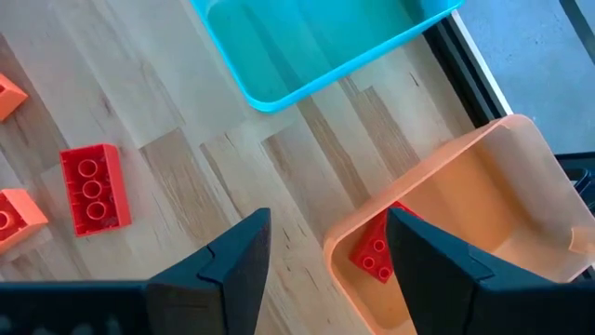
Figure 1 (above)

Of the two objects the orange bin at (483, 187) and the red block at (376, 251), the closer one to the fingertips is the red block.
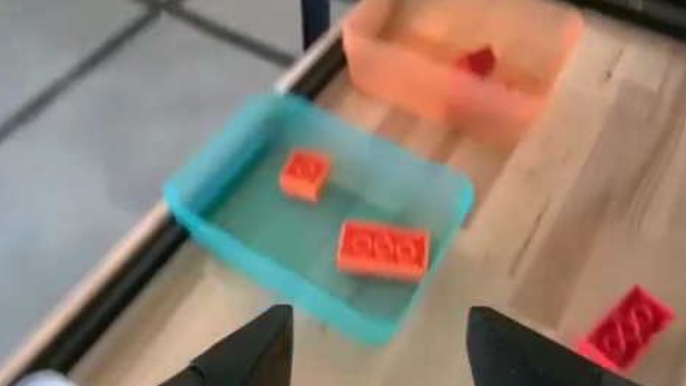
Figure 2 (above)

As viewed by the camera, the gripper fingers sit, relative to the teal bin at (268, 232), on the right.
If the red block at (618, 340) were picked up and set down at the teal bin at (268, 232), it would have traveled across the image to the left.
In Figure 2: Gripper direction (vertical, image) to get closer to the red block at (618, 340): down.
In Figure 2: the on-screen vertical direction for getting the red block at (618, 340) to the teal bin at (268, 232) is up
